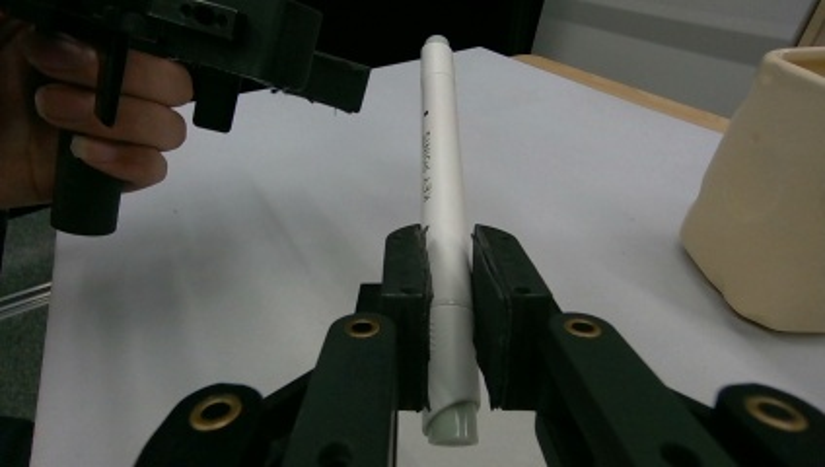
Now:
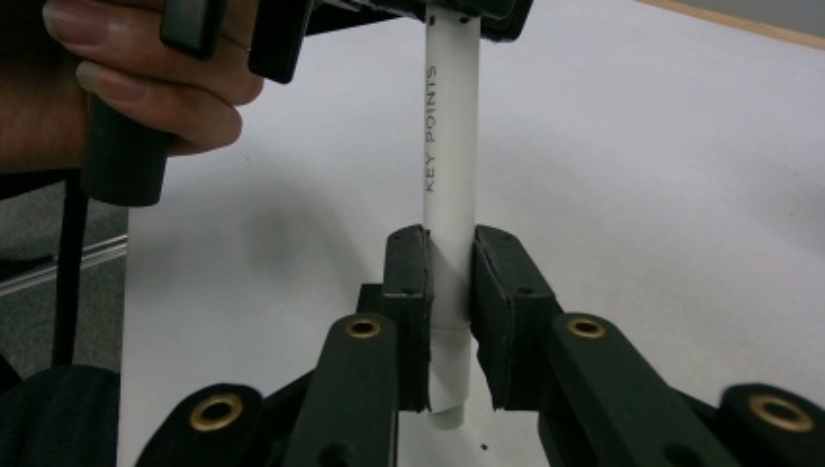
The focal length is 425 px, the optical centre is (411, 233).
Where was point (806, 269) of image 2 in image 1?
[624, 295]
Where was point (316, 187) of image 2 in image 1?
[238, 236]
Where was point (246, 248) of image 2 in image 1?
[169, 292]
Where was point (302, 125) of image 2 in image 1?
[231, 178]
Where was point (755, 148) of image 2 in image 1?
[606, 197]
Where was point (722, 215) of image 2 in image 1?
[572, 253]
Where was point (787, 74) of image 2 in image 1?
[640, 135]
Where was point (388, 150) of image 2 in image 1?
[306, 201]
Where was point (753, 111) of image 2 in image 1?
[610, 166]
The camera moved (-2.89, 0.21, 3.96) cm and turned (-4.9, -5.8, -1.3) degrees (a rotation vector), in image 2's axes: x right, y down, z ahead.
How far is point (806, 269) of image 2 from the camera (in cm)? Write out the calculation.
Match in image 1: (624, 295)
Lens distortion: small
With the camera's turn undone = (624, 295) rotated by (4.9, 5.8, 1.3) degrees = (677, 266)
Parallax in x = 677 - 806 = -129 px
Pixels from centre = 677 - 411 = 266 px
Depth = (focal length · move right - pixels from centre · move ahead) / parallax = (425 · (-2.89) - 266 · 3.96) / (-129) = (-1228.25 - 1053.36) / (-129) = -2281.61 / (-129) = 17.7 cm
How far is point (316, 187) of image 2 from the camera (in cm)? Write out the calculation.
Match in image 1: (238, 236)
Lens distortion: small
With the camera's turn undone = (238, 236) rotated by (4.9, 5.8, 1.3) degrees = (286, 197)
Parallax in x = 286 - 316 = -30 px
Pixels from centre = 286 - 411 = -125 px
Depth = (focal length · move right - pixels from centre · move ahead) / parallax = (425 · (-2.89) - (-125) · 3.96) / (-30) = (-1228.25 - (-495)) / (-30) = -733.25 / (-30) = 24.4 cm
